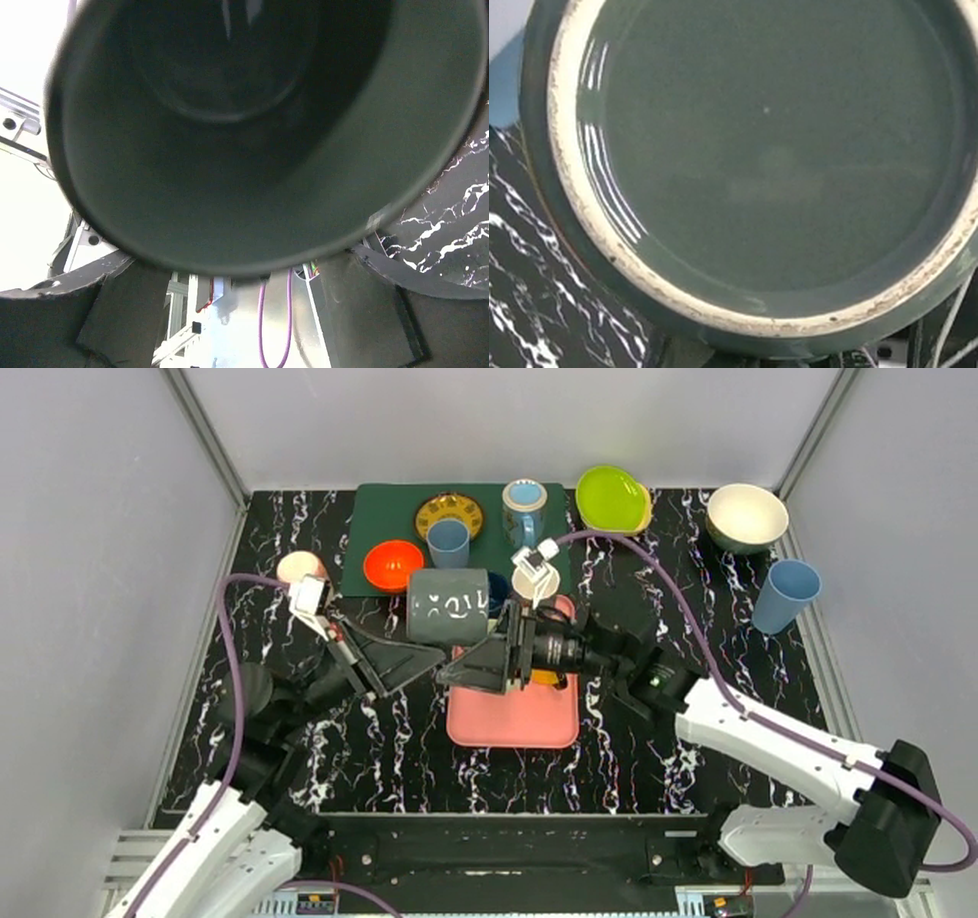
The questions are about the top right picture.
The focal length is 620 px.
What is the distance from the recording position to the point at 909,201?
0.100m

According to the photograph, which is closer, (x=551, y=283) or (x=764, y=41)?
(x=764, y=41)

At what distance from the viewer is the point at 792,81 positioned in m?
0.099

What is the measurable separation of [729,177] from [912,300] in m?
0.037

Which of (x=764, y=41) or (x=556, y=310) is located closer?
(x=764, y=41)

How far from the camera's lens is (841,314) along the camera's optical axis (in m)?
0.100

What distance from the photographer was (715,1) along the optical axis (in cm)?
9.9

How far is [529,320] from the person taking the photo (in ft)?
2.020

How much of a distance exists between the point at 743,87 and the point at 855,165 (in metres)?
0.022

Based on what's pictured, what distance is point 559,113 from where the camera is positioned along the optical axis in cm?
10.0

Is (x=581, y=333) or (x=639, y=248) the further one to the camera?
(x=581, y=333)

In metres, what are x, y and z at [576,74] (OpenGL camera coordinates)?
(-0.024, 0.017, -0.100)

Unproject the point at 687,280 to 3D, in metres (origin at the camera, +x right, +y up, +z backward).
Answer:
(-0.008, -0.016, -0.103)

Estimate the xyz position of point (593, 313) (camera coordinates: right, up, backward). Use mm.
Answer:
(-157, -148, -709)

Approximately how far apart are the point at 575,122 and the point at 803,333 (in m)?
0.050

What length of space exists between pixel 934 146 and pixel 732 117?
33 millimetres

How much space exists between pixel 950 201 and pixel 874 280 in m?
0.018

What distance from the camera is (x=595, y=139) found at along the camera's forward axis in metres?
0.102

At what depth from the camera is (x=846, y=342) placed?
0.334 feet

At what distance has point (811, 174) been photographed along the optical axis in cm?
10.0

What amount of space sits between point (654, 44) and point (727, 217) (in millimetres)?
29
